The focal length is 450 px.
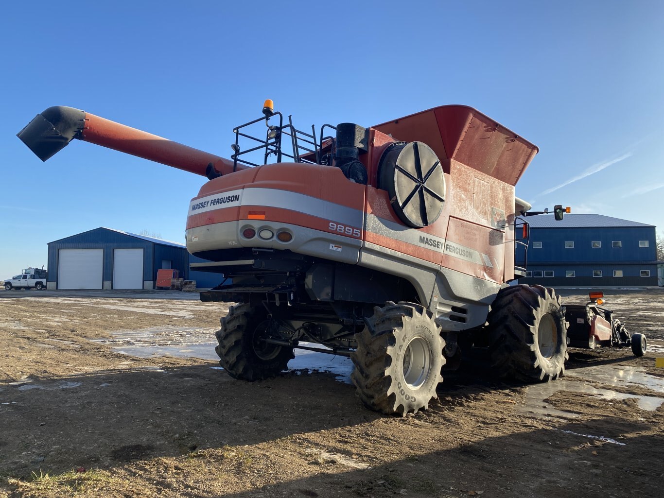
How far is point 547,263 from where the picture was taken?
41.4 m

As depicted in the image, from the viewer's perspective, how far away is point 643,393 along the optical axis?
6023 mm

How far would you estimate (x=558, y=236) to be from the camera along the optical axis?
4150cm

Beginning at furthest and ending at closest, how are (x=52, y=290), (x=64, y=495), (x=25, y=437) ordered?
(x=52, y=290)
(x=25, y=437)
(x=64, y=495)

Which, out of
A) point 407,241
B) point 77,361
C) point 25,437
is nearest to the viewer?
point 25,437

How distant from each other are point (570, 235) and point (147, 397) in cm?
4336

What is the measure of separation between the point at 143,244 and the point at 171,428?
38.8 m

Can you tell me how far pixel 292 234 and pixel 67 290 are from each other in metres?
41.4

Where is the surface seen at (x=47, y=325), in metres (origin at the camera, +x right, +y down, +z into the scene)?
(-8.65, 2.33, 13.66)

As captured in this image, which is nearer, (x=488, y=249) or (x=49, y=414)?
(x=49, y=414)

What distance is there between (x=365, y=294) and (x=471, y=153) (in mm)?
2696

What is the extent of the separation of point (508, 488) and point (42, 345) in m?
10.1

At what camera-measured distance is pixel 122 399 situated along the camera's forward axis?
18.3 feet

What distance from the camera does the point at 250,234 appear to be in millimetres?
4684

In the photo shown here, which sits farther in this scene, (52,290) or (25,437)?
(52,290)

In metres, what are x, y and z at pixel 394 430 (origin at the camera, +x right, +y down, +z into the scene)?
(0.61, 1.79, 4.41)

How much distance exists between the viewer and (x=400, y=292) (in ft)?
19.4

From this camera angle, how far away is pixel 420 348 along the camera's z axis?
5113 millimetres

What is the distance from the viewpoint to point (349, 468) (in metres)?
3.54

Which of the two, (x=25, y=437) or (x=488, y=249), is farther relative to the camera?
(x=488, y=249)

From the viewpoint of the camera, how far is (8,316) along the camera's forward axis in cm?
1614

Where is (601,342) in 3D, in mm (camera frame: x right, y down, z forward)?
(4904, 1707, 8180)

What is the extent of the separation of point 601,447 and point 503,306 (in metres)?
2.71
